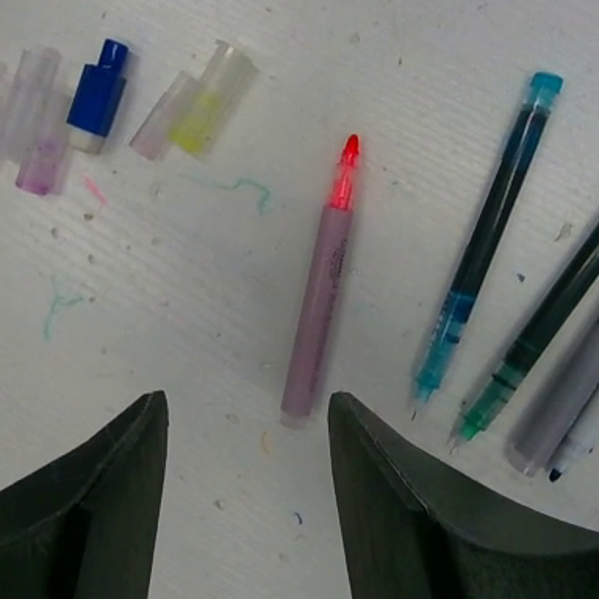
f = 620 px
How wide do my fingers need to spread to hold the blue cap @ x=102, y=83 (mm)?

about 15 millimetres

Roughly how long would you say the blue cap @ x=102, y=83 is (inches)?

about 1.3 inches

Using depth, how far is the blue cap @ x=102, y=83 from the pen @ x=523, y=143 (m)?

about 0.143 metres

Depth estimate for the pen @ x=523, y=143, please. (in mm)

about 197 millimetres

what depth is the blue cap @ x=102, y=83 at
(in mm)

about 215 millimetres

